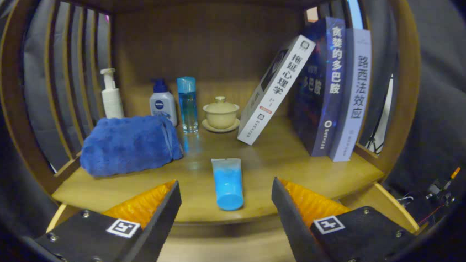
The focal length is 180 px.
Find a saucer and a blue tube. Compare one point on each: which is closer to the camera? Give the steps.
Saucer: at (224, 130), depth: about 39.3 cm
Blue tube: at (227, 183), depth: about 19.4 cm
Compare the depths: 19.4 < 39.3
Closer: blue tube
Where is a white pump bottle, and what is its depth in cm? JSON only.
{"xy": [111, 96], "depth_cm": 34.8}
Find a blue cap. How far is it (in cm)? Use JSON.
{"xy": [160, 86], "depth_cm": 39.8}
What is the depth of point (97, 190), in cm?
19.1
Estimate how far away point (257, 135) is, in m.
0.339
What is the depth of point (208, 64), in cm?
44.1
